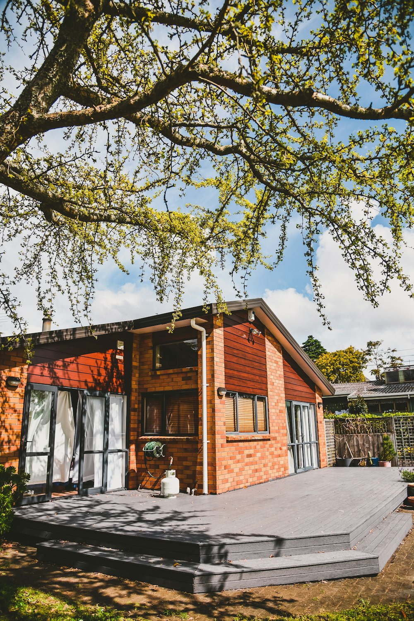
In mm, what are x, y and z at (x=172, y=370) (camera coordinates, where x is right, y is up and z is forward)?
(-804, -1392, 9727)

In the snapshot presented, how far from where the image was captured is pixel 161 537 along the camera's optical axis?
206 inches

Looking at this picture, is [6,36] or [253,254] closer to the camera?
[6,36]

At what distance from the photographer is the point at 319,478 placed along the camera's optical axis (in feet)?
38.9

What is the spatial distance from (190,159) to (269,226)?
160 cm

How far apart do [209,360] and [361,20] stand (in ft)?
22.5

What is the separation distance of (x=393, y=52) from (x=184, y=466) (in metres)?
8.07

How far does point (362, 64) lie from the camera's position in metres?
4.27

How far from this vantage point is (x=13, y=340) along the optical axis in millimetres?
5594

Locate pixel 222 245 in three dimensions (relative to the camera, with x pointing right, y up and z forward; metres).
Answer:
(0.29, 1.19, 7.60)

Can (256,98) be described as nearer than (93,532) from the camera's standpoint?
Yes

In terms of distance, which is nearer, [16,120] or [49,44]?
[16,120]

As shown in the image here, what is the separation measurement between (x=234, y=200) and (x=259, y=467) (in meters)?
6.62

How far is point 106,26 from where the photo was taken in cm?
532

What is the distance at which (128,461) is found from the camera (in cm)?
968

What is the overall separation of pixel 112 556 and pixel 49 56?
18.3 ft

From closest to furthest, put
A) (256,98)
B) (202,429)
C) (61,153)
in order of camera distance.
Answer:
(256,98) < (61,153) < (202,429)

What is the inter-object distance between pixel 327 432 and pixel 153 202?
1134 centimetres

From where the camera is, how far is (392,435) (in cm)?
1529

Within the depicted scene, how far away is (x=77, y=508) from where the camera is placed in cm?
721

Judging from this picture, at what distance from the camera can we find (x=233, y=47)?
4.66m

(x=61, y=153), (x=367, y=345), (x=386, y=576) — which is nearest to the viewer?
(x=386, y=576)

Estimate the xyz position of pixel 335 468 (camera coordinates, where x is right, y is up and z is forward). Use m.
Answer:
(4.63, -5.69, 15.10)
